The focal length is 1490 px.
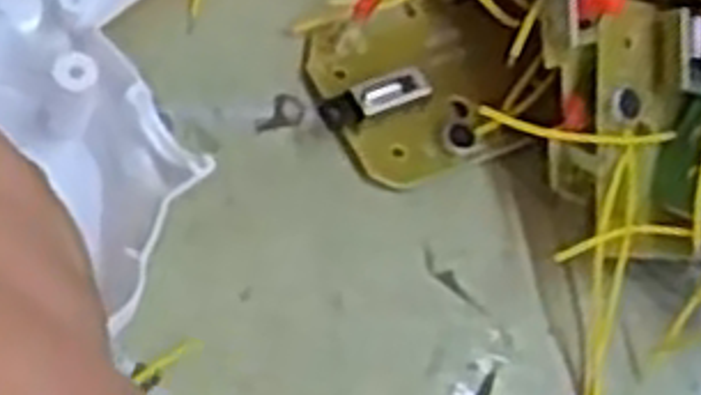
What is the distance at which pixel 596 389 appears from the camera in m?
0.25

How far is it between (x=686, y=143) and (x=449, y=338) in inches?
2.02

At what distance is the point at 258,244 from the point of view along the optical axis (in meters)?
0.24

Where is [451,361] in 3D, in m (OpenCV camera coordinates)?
(0.016, 0.026, 0.244)

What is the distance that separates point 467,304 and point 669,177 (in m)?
0.04

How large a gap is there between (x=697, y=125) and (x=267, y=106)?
0.07 metres

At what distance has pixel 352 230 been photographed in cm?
25.2

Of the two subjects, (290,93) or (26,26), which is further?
(290,93)

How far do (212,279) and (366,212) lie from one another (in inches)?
1.21

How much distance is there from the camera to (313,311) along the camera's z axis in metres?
0.24

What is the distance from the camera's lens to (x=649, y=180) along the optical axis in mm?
253

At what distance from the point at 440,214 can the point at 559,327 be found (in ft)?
0.09

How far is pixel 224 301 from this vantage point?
0.785ft

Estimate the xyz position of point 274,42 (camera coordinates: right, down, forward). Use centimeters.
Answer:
(-1.3, -2.8, 26.4)

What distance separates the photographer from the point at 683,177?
0.827 ft

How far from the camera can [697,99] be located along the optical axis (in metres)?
0.26

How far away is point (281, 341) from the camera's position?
0.782 feet

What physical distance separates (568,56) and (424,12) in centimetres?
3.5

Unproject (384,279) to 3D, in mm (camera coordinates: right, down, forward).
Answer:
(6, 13, 249)
